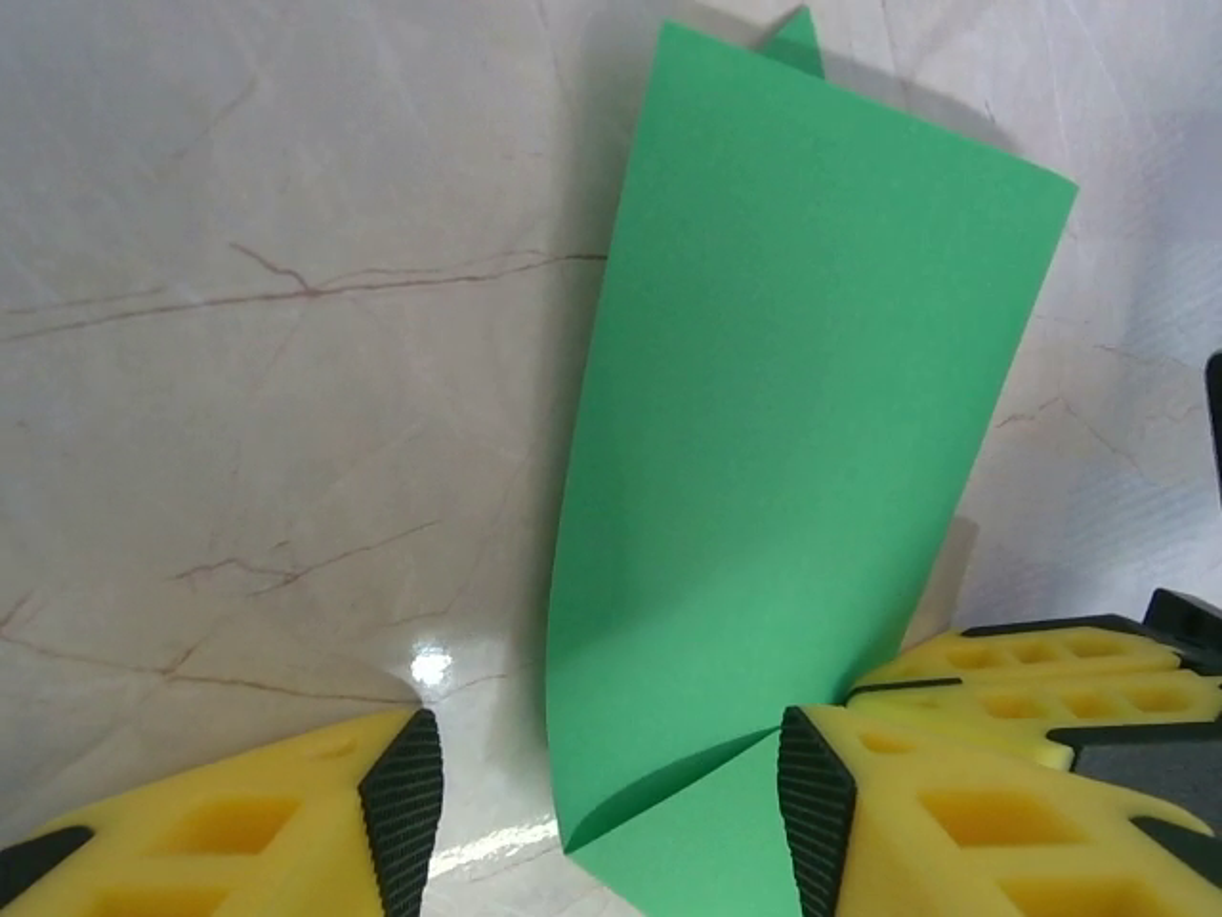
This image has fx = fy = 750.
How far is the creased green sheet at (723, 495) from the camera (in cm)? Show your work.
Real span ≈ 12.1 cm
Opposite edges: (583, 864), (872, 103)
Apparent span = √((872 − 583)² + (864 − 103)²) = 814 px
Distance = focal length × real span / apparent span = 750 × 12.1 / 814 = 11.1 cm
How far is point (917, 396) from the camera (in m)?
0.13
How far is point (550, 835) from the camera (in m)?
0.11
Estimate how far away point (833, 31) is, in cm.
10.0
